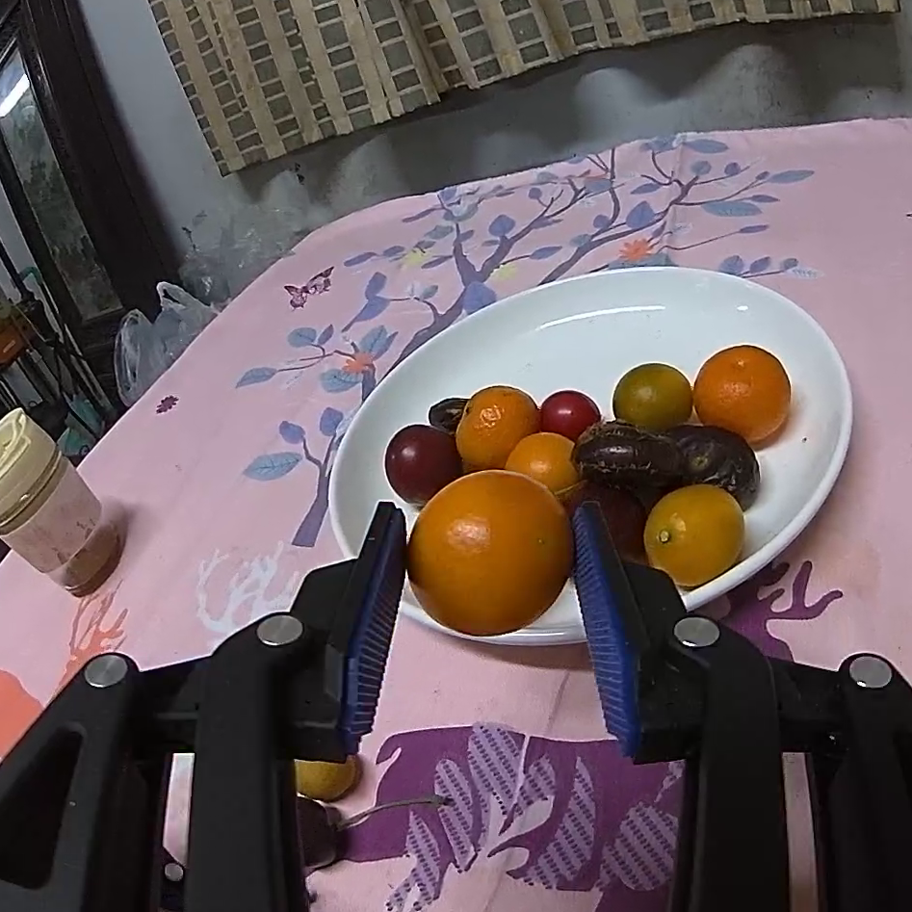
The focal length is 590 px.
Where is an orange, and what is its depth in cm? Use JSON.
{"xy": [488, 555], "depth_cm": 10.9}
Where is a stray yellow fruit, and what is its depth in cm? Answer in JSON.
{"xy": [328, 781], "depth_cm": 17.5}
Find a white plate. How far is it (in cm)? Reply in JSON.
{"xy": [574, 333], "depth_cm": 36.5}
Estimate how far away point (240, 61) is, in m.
1.028
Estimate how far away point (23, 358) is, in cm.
211.4
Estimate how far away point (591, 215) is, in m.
0.512
